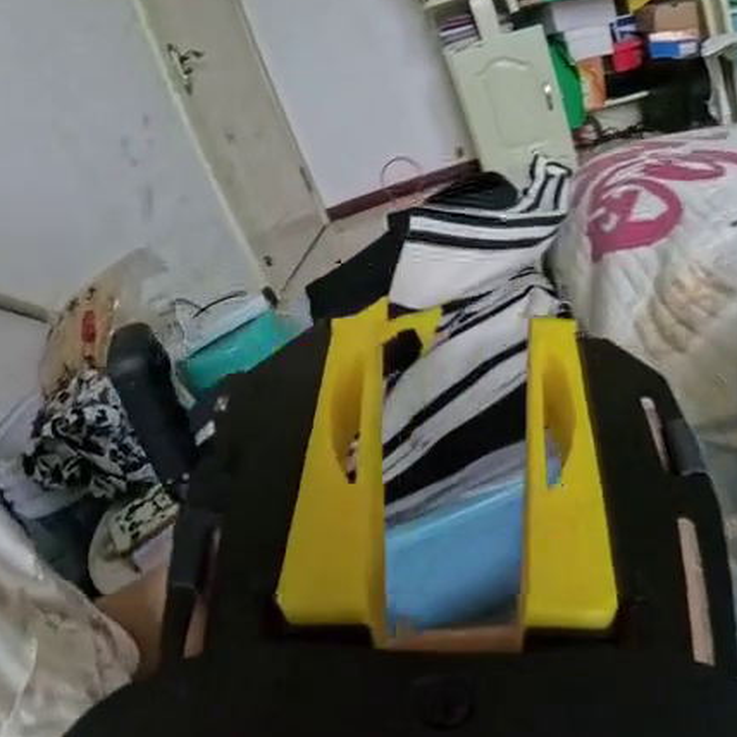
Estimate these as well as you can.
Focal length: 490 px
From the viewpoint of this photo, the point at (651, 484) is 0.2 feet away.
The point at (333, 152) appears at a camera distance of 7.8 feet.
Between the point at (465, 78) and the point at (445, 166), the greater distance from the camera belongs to the point at (445, 166).
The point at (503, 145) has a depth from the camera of 5.7 feet.
